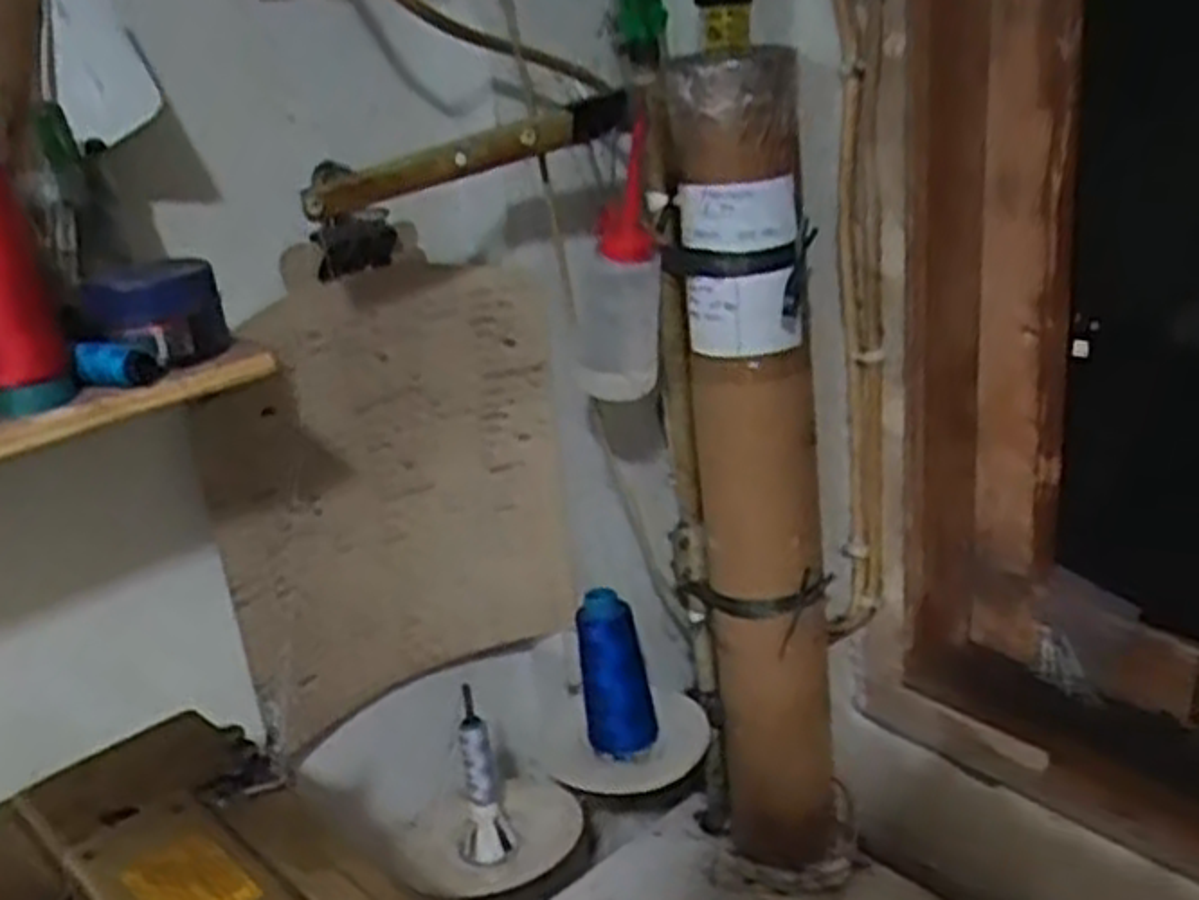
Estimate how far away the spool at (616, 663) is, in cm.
85.1
